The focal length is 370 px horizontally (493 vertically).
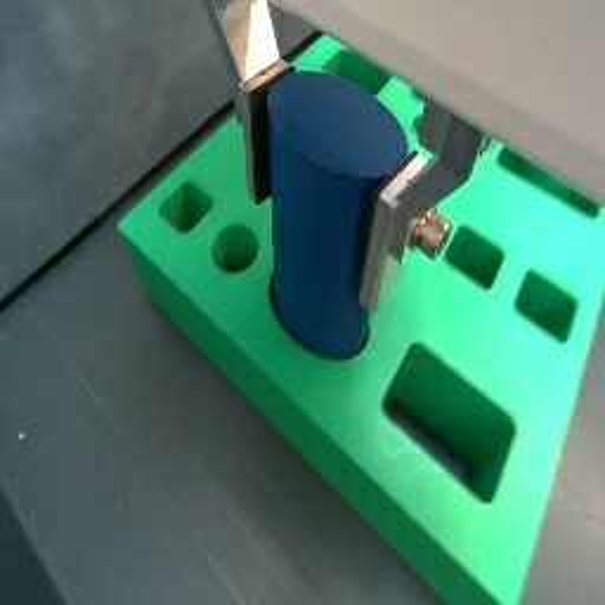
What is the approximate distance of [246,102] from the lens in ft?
0.41

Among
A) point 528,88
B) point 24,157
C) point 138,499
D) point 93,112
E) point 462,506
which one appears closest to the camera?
point 528,88

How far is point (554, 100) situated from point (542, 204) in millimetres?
188

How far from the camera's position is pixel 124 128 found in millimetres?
272

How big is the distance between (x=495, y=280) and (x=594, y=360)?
82 millimetres

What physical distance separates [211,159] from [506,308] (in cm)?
17.5

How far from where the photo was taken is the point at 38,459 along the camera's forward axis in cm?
19.4

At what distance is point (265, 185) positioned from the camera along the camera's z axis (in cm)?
14.6

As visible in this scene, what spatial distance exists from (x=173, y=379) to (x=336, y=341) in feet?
0.35

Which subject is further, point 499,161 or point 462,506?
point 499,161

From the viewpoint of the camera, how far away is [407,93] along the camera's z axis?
249 millimetres

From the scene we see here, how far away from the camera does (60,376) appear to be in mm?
215

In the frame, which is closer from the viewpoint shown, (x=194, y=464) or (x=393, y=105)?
(x=194, y=464)

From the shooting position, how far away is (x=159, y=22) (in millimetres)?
282

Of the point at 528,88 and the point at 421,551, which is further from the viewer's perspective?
the point at 421,551

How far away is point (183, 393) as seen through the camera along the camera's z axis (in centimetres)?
21.1

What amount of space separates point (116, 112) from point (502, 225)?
264mm

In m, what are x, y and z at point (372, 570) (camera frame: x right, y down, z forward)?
(0.036, 0.094, 0.173)

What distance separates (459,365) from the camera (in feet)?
0.55

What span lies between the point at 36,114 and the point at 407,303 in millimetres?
248

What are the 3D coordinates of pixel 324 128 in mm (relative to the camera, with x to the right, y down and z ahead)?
(9, -42, 119)

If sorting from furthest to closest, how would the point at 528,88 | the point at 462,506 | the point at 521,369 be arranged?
the point at 521,369 > the point at 462,506 > the point at 528,88

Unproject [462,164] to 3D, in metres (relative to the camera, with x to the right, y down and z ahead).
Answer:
(0.041, -0.026, 0.090)
